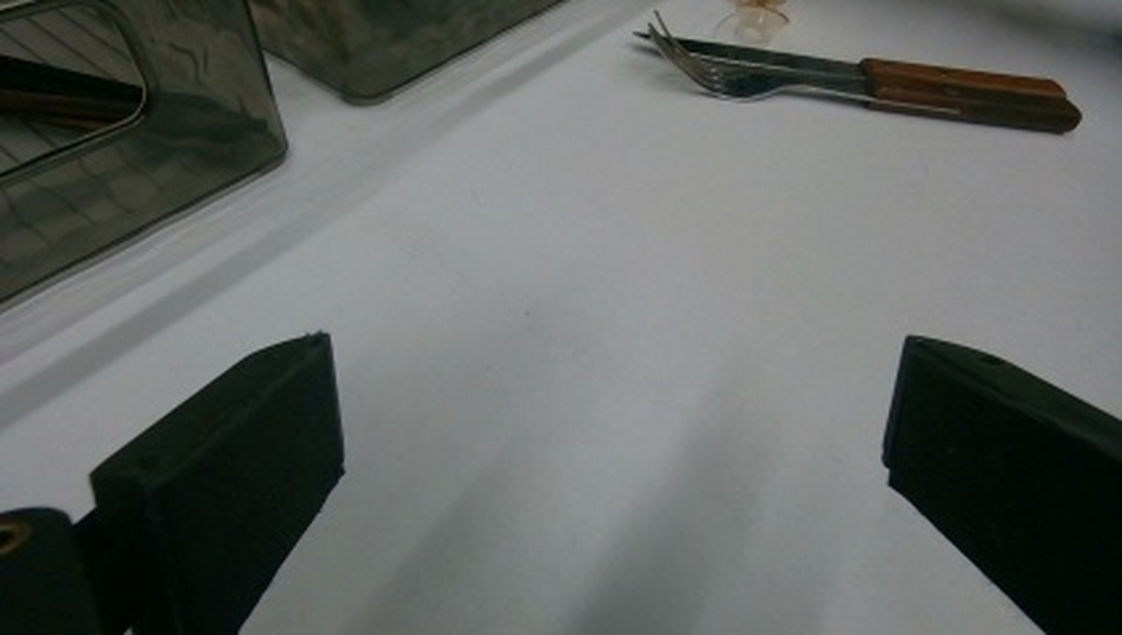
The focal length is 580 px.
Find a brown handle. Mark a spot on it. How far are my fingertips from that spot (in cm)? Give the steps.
Where the fingertips would meet: at (613, 350), depth ≈ 11.2 cm
Brown handle: at (914, 88), depth ≈ 24.7 cm
Ahead = object depth - fingertip depth = 24.7 - 11.2 = 13.5 cm
Right of the fingertips ≈ 14.4 cm
Down from the fingertips ≈ -10.6 cm
Total distance = √(ahead² + right² + down²) = √(13.5² + 14.4² + (-10.6)²) = 22.4 cm
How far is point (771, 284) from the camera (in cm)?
17.8
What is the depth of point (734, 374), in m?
0.156
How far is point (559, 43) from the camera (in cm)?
25.2
